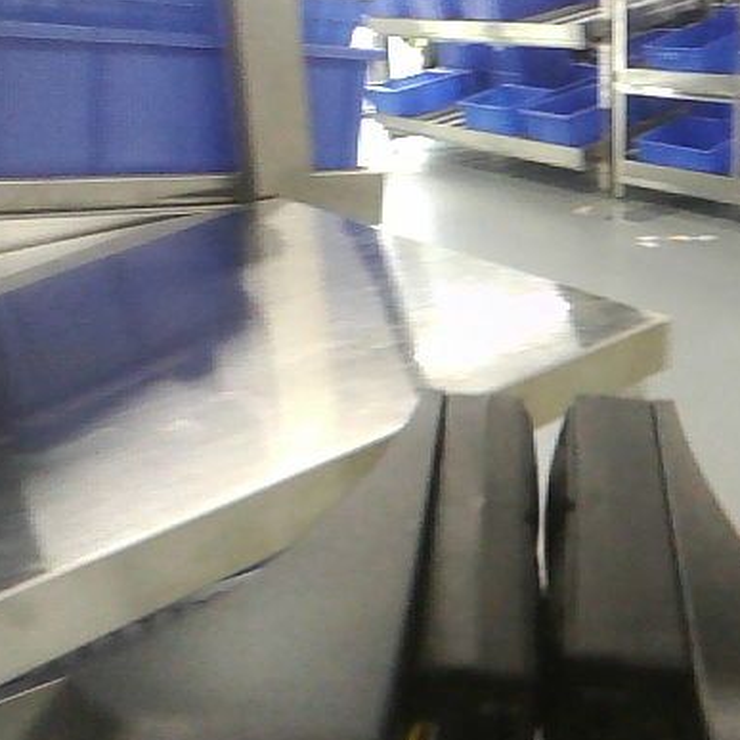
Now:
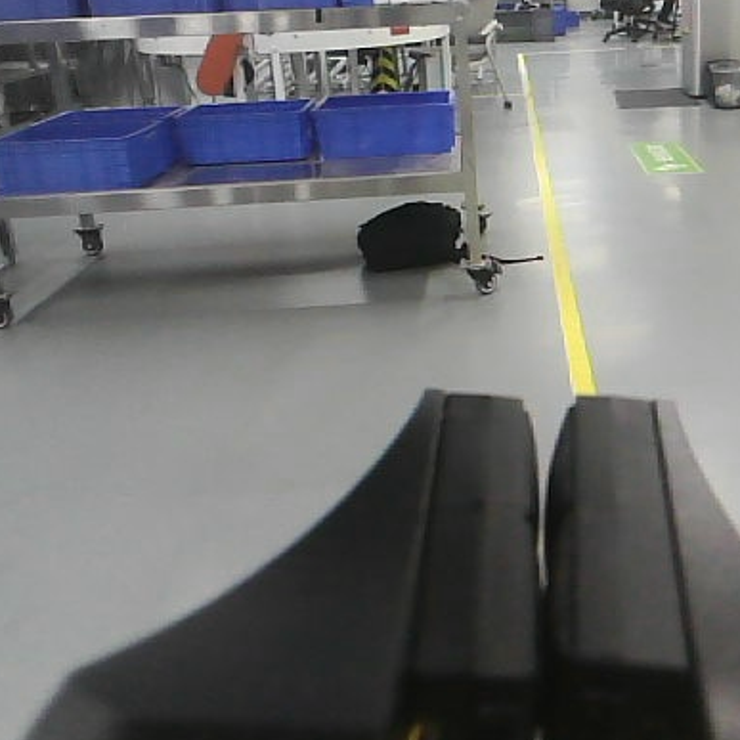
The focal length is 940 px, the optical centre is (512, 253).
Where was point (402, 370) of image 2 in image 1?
[735, 337]
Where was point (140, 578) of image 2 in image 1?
hidden
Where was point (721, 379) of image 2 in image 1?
out of view
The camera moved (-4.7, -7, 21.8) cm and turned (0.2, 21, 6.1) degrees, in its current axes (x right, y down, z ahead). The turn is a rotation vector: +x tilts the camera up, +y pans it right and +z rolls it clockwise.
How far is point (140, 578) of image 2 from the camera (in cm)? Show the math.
Same point in image 1: hidden, so can't triangulate
Depth ≈ 158.4 cm
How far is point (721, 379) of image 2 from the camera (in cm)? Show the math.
Same point in image 1: out of view, so can't triangulate
Depth ≈ 219.5 cm
